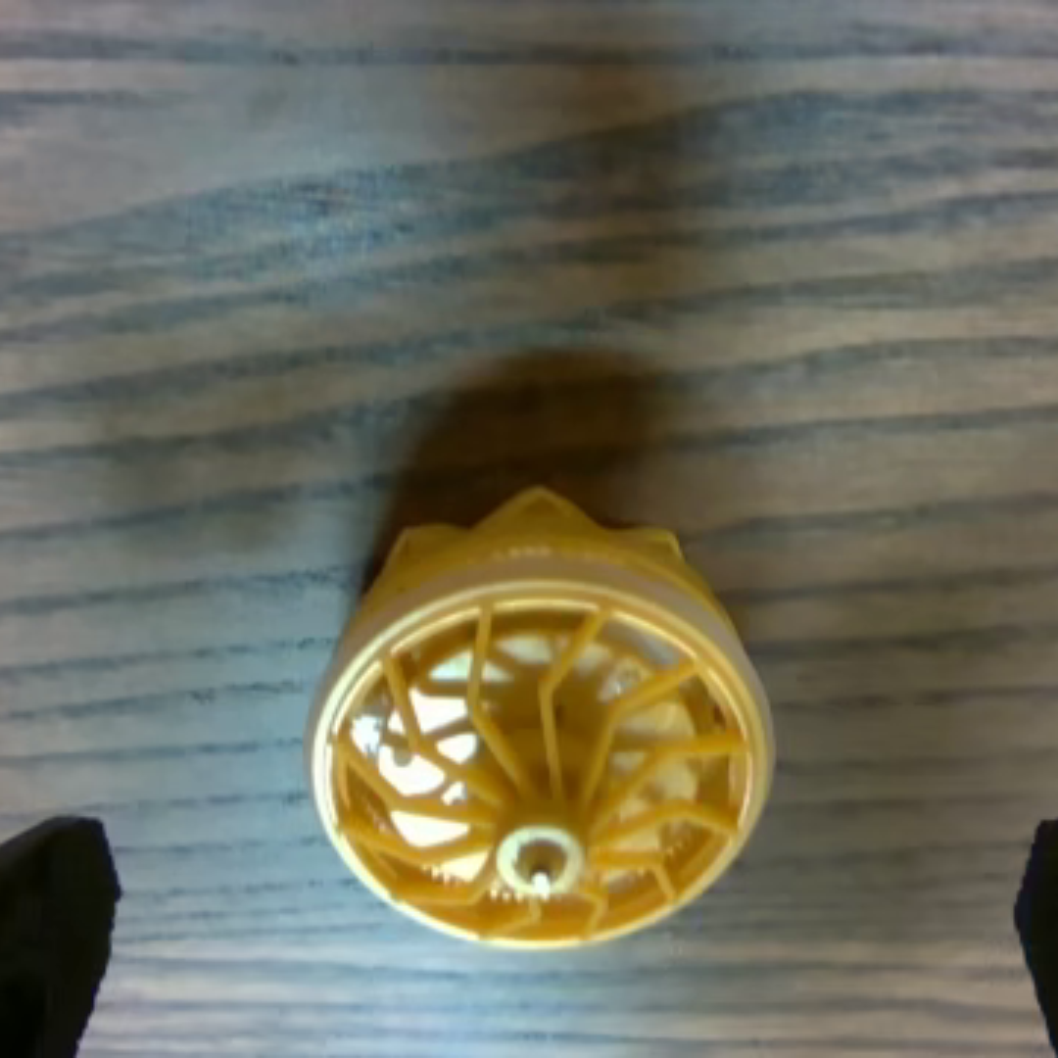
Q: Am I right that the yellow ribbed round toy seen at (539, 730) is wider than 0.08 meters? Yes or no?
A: No
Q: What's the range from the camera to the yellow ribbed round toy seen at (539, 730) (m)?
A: The camera depth at the yellow ribbed round toy seen at (539, 730) is 0.099 meters.
